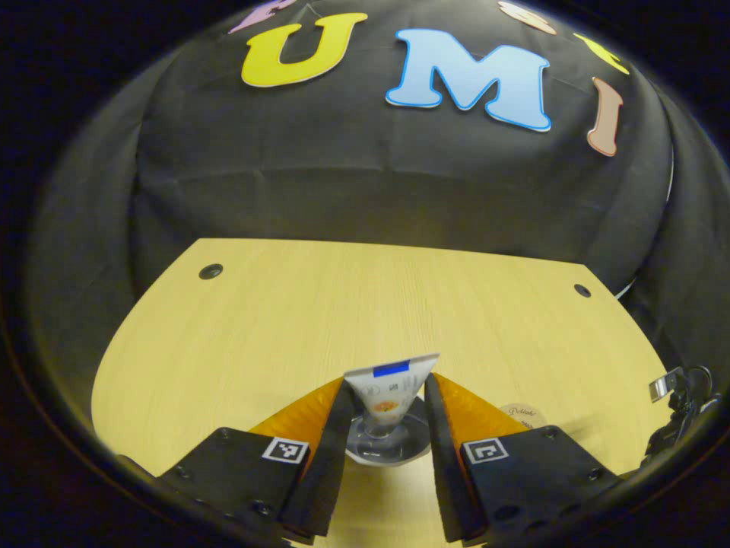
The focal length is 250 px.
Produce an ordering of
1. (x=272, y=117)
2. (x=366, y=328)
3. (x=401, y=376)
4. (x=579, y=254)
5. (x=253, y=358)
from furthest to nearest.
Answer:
(x=579, y=254), (x=272, y=117), (x=366, y=328), (x=253, y=358), (x=401, y=376)

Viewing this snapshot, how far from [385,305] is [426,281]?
125 millimetres

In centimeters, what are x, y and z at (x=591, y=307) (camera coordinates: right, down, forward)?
(59.4, 10.0, 42.9)

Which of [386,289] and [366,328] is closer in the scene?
[366,328]

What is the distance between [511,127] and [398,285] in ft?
1.788

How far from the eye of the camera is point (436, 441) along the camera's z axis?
0.076 meters

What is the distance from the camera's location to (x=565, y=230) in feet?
1.918

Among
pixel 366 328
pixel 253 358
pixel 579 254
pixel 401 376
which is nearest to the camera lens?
pixel 401 376

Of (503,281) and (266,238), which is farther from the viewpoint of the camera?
(266,238)

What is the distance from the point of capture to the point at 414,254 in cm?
60.9

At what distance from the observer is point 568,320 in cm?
39.3

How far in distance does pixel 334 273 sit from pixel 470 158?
0.463m

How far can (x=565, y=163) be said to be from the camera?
0.449 meters

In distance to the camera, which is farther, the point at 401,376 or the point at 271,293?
the point at 271,293

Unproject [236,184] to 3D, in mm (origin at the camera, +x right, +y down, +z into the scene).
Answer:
(-378, -289, 587)

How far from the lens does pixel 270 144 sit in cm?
52.1

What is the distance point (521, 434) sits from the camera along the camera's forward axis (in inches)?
2.24

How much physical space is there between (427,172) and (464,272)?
0.300 metres

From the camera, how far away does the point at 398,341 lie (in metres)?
0.369

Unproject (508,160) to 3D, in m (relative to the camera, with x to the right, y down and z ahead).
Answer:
(0.363, -0.343, 0.488)

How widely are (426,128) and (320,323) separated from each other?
1.789 ft

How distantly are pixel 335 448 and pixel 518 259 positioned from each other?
735 millimetres

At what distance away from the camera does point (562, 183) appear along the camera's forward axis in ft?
1.615
